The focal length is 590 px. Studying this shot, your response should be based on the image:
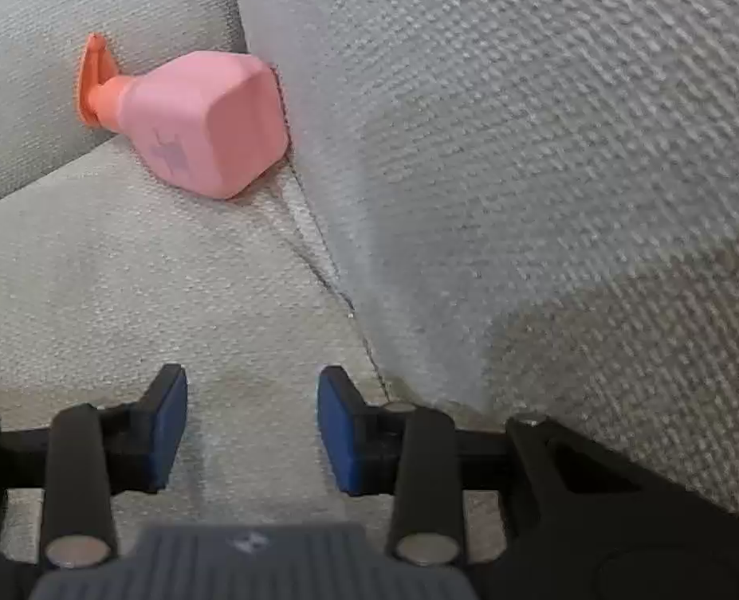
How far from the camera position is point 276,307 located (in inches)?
7.89

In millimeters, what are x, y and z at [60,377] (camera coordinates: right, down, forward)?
(-104, 28, 182)

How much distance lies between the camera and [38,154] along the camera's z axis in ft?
0.748

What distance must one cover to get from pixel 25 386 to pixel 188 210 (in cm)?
9.1

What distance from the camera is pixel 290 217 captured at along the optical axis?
0.708ft

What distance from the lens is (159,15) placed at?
226mm

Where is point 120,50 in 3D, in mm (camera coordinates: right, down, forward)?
(-105, -108, 225)

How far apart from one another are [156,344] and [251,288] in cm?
3.8

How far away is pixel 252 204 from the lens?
22.0 cm

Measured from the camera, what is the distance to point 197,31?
0.767 feet

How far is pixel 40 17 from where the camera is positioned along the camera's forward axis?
0.210m

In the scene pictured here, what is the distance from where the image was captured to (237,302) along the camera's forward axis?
0.201 m

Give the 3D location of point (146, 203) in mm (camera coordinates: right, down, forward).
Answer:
(-88, -38, 222)

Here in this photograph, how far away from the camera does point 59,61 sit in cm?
21.7
